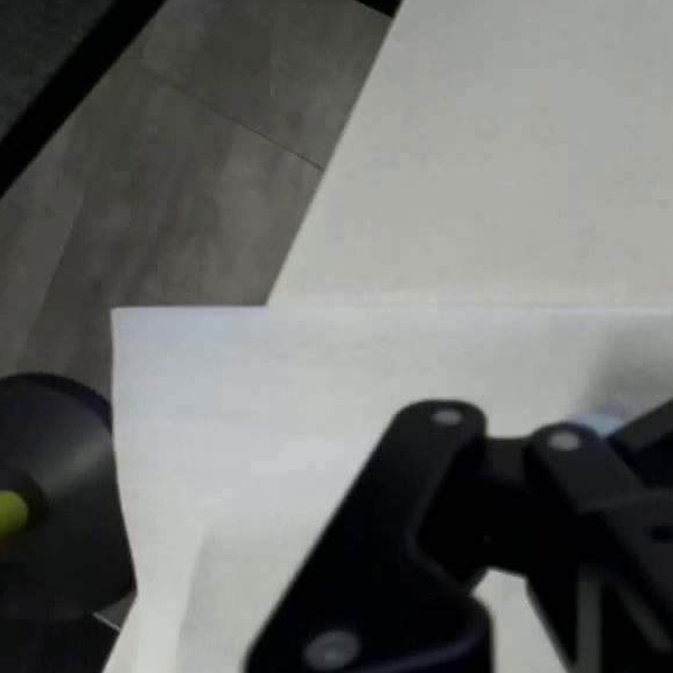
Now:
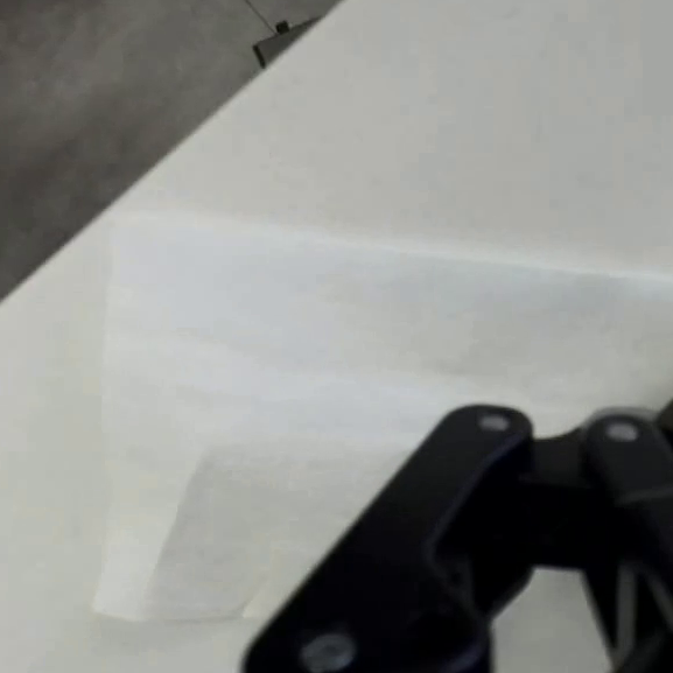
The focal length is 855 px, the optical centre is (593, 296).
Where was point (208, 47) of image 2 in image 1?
hidden
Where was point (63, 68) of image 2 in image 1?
[212, 292]
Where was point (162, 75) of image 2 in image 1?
hidden
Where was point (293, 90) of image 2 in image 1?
[244, 422]
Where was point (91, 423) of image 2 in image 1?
out of view
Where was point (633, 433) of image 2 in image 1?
on the gripper
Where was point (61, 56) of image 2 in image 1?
[207, 283]
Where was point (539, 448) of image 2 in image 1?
on the gripper
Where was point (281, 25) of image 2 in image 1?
hidden
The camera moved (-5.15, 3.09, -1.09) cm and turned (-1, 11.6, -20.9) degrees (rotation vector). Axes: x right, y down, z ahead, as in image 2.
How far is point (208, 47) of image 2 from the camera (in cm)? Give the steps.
In image 1: hidden, so can't triangulate
Estimated depth: about 106.7 cm
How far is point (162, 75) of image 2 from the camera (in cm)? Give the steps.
In image 1: hidden, so can't triangulate
Estimated depth: about 107.2 cm
